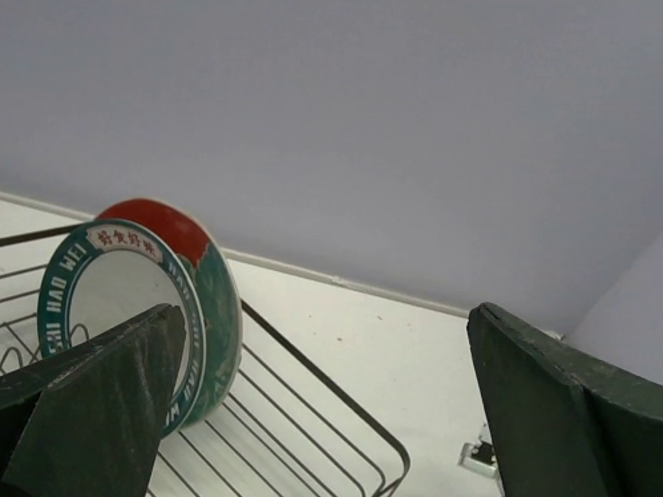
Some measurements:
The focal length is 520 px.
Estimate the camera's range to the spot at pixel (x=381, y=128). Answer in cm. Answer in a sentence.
I'd estimate 75.7 centimeters.
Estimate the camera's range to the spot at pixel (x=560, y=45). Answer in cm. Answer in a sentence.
I'd estimate 72.5 centimeters.
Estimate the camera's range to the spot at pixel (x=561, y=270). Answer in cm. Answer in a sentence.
I'd estimate 100.1 centimeters.
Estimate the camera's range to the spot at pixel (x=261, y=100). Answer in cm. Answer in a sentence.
I'd estimate 70.5 centimeters.
